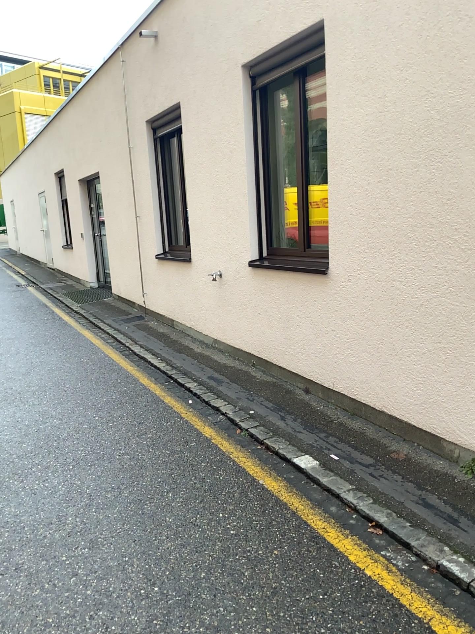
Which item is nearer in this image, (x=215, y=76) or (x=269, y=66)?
(x=269, y=66)

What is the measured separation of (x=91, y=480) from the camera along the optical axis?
3.11 metres

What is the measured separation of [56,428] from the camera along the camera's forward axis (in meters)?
3.83

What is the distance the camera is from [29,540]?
2564mm

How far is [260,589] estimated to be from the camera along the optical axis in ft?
7.23

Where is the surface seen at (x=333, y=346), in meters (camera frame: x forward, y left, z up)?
(3.98, -0.74, -0.28)

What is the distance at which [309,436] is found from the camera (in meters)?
3.60

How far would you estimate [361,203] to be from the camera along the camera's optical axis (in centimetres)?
348

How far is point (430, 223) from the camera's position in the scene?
2.99 meters

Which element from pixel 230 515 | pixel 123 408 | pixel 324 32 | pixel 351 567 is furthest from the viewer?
pixel 123 408

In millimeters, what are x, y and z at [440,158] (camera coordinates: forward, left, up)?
(2873, -1114, 827)

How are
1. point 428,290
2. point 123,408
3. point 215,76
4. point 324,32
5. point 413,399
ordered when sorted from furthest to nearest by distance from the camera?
point 215,76, point 123,408, point 324,32, point 413,399, point 428,290

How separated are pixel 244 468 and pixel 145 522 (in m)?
0.76

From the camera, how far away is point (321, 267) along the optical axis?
13.4 feet

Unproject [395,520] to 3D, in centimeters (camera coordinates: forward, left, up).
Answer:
(261, -79, -104)

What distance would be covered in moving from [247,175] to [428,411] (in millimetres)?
2583

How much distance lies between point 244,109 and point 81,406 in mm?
2892

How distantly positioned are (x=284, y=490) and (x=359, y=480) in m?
0.43

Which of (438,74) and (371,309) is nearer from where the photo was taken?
(438,74)

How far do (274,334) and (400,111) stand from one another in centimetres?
221

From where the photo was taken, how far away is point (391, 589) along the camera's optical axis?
2.18 meters

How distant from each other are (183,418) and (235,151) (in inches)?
94.6
